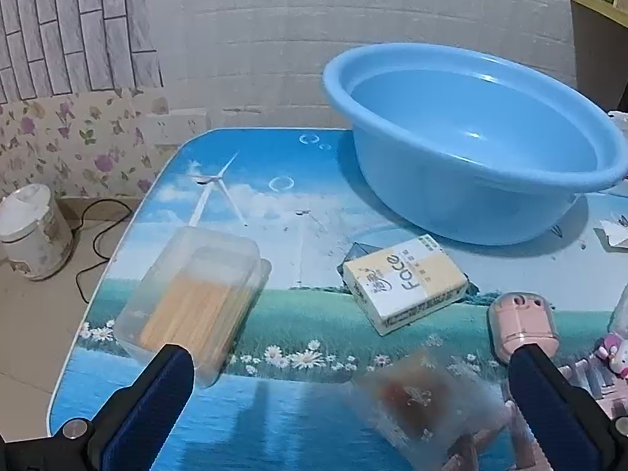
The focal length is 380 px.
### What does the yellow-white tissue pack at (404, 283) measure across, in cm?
Best guess: 6.5 centimeters.

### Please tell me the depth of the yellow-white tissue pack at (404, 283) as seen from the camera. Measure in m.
The depth is 0.216 meters.

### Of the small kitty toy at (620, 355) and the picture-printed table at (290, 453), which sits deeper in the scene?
The small kitty toy is further away.

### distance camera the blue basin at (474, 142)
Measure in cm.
37.3 centimeters from the camera.

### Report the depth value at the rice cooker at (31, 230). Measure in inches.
Approximately 28.7 inches.

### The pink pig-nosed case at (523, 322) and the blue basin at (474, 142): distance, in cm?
approx 23.6 centimeters

